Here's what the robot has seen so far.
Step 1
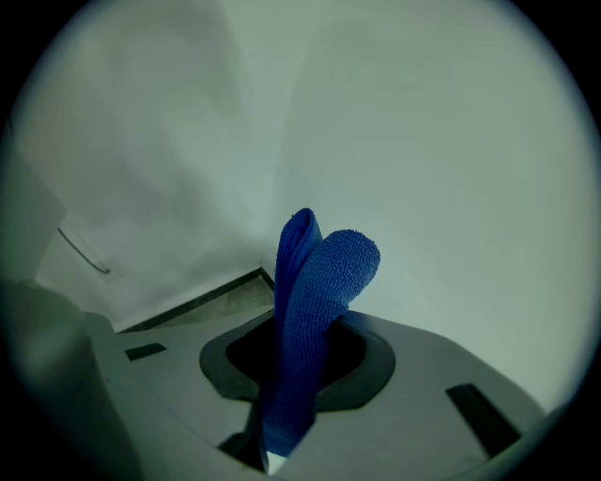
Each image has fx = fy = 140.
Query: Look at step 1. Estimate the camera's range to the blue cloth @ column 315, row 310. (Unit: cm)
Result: The blue cloth @ column 315, row 310 sits about 7.7 cm away.
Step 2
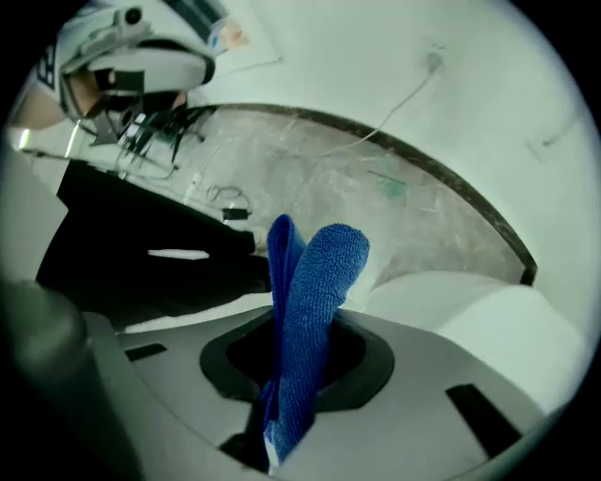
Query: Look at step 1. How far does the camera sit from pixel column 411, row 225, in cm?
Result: Pixel column 411, row 225 sits about 24.4 cm away.
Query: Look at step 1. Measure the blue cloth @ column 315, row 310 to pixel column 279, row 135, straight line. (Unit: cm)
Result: I'd say 49.1 cm.
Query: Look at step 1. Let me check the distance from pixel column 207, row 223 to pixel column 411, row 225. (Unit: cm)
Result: Somewhere around 54.5 cm.
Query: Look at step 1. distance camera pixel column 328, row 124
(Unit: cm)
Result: I'd estimate 29.2 cm.
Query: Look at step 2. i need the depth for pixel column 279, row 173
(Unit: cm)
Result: 65.4 cm, roughly.
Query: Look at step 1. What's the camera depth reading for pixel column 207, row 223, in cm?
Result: About 40.2 cm from the camera.
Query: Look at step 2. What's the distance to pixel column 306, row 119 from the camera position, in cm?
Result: It's roughly 63.0 cm from the lens.
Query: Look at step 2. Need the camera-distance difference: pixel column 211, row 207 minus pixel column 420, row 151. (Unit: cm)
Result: Pixel column 211, row 207 is 42.1 cm farther back.
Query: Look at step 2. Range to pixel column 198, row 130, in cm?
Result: Maybe 104.3 cm.
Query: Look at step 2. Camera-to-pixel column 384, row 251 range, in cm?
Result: The camera is 47.5 cm from pixel column 384, row 251.
